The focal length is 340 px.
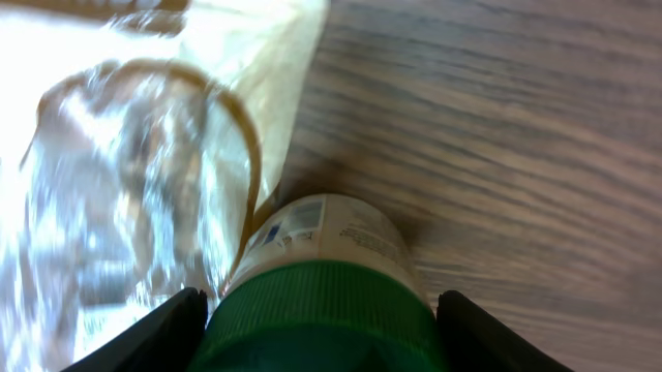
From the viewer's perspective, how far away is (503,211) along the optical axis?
14.5 centimetres

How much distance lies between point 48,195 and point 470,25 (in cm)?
16.4

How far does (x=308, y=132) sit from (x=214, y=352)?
0.095 metres

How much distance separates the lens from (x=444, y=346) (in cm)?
7.9

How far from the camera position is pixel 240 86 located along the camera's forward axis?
4.80 inches

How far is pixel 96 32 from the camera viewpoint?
10.1 centimetres

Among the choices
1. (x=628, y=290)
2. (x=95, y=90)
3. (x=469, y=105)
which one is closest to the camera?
(x=95, y=90)

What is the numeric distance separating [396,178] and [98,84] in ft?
0.366

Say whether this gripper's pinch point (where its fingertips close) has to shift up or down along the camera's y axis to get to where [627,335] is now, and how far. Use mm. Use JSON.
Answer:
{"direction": "down", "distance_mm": 38}

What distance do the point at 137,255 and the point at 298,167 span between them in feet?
0.234

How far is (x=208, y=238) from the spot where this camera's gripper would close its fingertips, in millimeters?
64

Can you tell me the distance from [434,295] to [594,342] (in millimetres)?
83

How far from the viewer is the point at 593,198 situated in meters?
0.141

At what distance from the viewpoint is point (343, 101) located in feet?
0.440

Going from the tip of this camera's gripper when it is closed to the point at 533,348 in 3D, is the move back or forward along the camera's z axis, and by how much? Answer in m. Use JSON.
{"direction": "back", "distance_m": 0.033}

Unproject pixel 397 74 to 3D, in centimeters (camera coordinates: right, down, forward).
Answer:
(2.7, -4.3, 13.0)

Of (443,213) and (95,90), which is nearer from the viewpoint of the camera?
(95,90)

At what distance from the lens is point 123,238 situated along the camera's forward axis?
0.408 feet

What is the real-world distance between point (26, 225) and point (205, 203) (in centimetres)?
6.3

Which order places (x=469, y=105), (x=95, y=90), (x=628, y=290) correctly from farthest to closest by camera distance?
(x=628, y=290) → (x=469, y=105) → (x=95, y=90)

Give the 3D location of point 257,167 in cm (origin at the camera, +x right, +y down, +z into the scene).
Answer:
(-2.9, -0.7, 13.8)

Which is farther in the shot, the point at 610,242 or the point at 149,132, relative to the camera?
the point at 610,242

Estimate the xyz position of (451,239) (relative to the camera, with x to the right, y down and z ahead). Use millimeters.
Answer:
(55, 24, 150)

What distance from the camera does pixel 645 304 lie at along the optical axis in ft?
0.509

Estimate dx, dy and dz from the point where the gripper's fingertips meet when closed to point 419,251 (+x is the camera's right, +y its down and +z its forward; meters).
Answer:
(0.042, -0.004, 0.058)

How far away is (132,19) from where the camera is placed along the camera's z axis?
104 millimetres

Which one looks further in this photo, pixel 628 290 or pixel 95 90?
pixel 628 290
